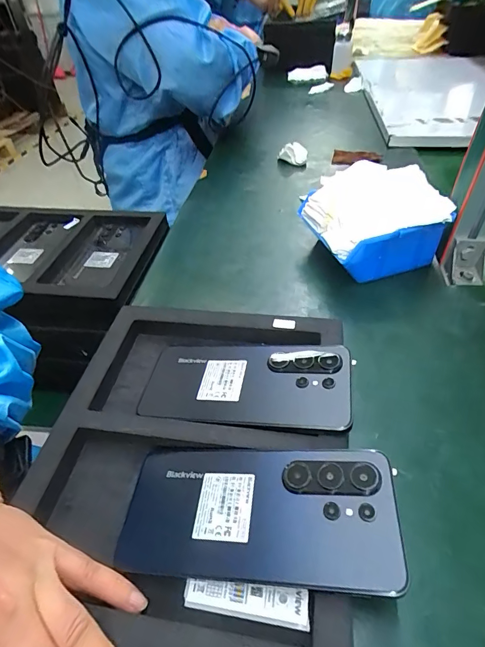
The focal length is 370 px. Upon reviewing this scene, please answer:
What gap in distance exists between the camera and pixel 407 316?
15.04 inches

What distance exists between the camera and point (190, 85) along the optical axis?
69.8 cm

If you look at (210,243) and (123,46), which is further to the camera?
(123,46)

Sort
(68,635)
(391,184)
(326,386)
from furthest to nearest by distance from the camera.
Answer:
(391,184), (326,386), (68,635)

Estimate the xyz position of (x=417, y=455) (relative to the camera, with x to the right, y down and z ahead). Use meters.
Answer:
(0.131, 0.099, 0.277)

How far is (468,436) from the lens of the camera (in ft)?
0.947

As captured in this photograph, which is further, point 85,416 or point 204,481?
point 85,416

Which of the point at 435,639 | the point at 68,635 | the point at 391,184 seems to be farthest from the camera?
the point at 391,184

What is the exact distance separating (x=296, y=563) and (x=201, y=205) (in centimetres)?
53.9

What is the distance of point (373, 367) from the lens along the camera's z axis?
336 millimetres

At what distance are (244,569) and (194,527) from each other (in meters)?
0.039

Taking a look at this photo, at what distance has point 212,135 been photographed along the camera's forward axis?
0.892m

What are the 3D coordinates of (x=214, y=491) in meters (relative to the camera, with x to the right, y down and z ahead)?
(-0.019, 0.110, 0.242)

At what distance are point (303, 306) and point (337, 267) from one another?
0.246ft

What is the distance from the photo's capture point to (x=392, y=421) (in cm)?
29.9

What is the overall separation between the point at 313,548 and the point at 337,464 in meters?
0.050

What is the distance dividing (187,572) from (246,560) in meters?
0.035

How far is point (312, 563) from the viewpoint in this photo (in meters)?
0.201

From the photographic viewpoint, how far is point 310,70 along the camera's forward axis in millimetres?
1277

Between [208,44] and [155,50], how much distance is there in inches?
3.89

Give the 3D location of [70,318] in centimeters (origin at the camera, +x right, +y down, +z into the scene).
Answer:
(-23.1, -0.7, 49.6)

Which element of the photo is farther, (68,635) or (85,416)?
(85,416)

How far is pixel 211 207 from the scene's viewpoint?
0.597 metres
